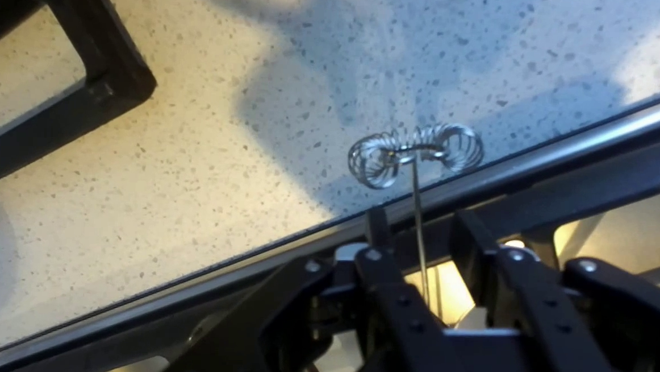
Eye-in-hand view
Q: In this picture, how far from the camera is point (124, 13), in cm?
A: 21.6 cm
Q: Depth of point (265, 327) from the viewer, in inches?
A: 3.7 in
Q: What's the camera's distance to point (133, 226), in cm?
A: 26.2 cm
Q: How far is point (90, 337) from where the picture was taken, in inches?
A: 10.8 in
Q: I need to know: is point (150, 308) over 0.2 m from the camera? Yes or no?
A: Yes
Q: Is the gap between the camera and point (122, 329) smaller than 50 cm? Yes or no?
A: Yes
